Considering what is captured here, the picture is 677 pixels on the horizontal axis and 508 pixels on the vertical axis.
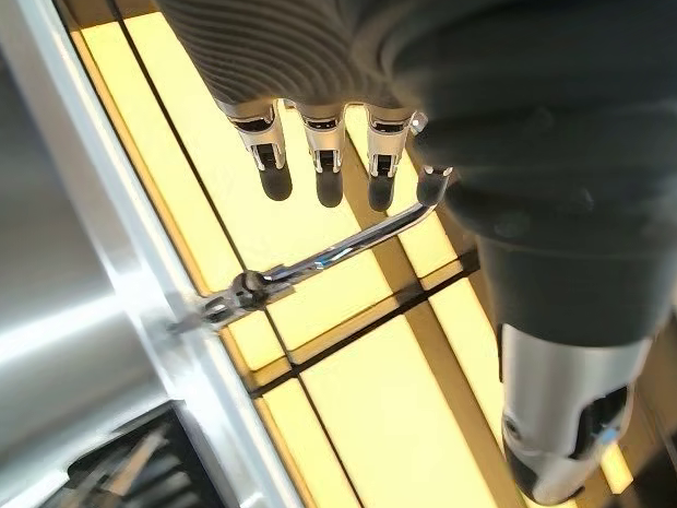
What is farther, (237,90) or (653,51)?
(237,90)

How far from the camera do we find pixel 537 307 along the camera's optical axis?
0.227 ft

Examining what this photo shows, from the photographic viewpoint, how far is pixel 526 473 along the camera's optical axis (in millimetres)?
122

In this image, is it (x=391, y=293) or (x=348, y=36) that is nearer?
(x=348, y=36)

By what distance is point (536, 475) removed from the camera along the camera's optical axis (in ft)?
0.385

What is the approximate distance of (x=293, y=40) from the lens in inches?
2.94

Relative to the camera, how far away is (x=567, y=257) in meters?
0.061

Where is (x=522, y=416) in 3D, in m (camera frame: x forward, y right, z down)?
(0.109, 0.061, 0.054)

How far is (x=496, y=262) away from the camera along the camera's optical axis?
7.3 cm

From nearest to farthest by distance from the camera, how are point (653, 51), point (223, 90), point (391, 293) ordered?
point (653, 51) → point (223, 90) → point (391, 293)

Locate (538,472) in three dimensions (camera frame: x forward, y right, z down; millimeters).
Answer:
(116, 71, 78)

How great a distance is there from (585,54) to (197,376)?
56.9 centimetres

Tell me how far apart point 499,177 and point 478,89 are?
0.050 ft

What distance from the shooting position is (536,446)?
0.362 ft

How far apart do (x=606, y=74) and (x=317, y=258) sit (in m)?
0.538

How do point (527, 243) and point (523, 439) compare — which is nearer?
point (527, 243)

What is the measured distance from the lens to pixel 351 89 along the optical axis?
8.7 cm

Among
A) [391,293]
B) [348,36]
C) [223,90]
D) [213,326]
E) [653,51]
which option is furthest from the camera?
[391,293]

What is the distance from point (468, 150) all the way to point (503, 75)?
0.013 metres

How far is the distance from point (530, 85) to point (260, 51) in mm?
56

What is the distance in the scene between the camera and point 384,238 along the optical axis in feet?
1.935

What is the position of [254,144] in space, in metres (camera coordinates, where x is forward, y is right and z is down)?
(0.136, -0.032, -0.042)
